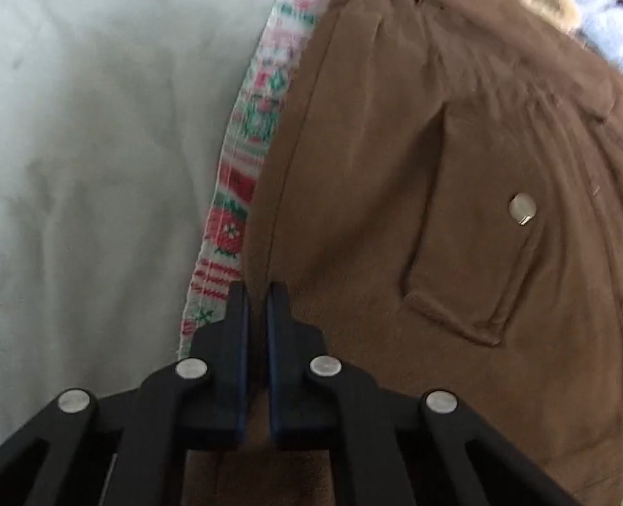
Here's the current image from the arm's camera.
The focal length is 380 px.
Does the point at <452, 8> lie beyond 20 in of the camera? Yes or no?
No.
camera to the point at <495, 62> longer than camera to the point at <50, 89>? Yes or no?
Yes.
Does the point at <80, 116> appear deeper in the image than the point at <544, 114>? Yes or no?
No.
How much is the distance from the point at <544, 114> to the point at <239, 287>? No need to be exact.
10 in.
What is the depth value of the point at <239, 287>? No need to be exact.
4 in.
